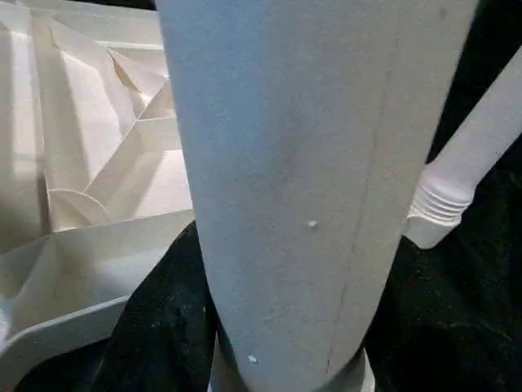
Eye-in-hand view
**Question:** What distance separates the close leg at x=310, y=179 from the camera, in metres? Round it. Just the number.
**Answer:** 0.05

**Question:** What's the depth to the spot at pixel x=265, y=122, in metres? Round it. Just the number.
**Answer:** 0.04

**Question:** Where along the depth axis is the spot at pixel x=223, y=59, counting from the camera, in metres? Round it. Just the number.
**Answer:** 0.04

**Question:** What depth would a depth sensor at the camera report for the spot at pixel x=297, y=113, in metres? Round it. Just the number.
**Answer:** 0.04

**Question:** depth of the spot at pixel x=201, y=56
Report lengths in metres. Round it. Just the number.
**Answer:** 0.04

